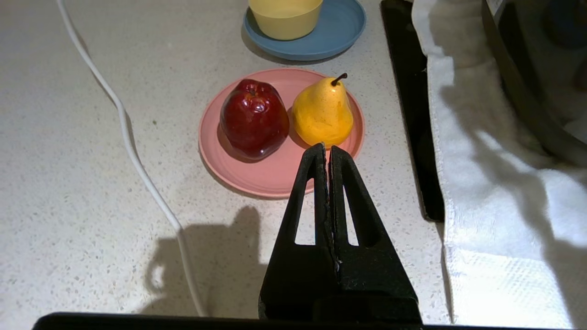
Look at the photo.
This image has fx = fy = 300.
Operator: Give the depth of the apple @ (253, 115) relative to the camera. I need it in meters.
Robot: It's roughly 0.303 m from the lens.
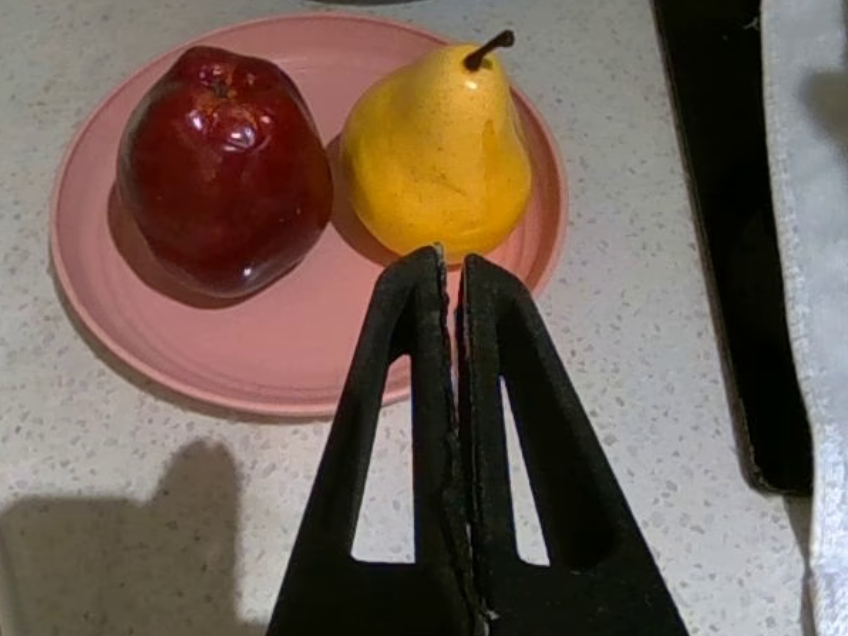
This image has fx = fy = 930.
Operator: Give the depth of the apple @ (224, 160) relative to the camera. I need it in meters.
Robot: It's roughly 0.302 m from the lens.
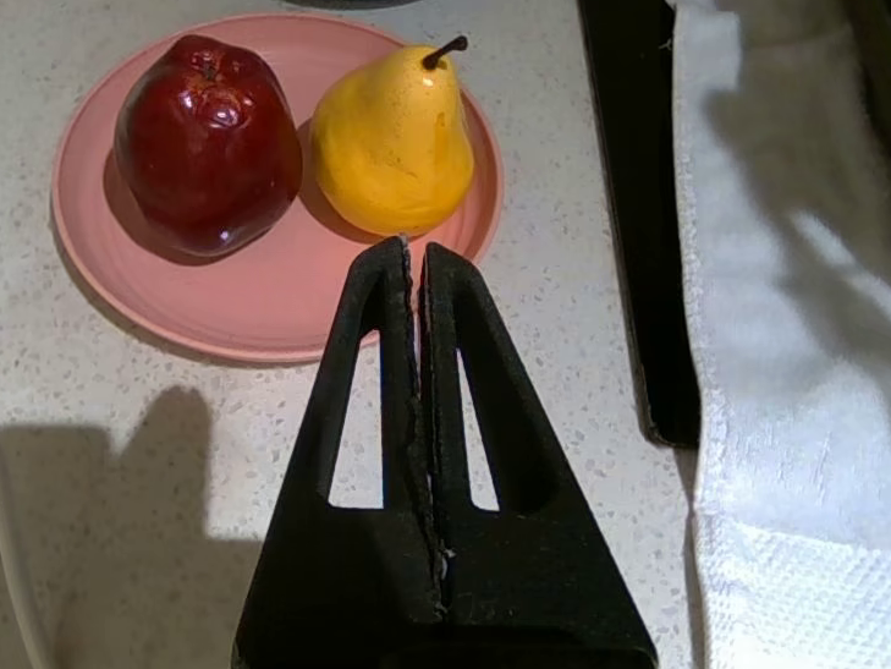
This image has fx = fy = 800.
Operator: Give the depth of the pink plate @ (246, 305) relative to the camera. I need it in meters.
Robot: It's roughly 0.350 m from the lens.
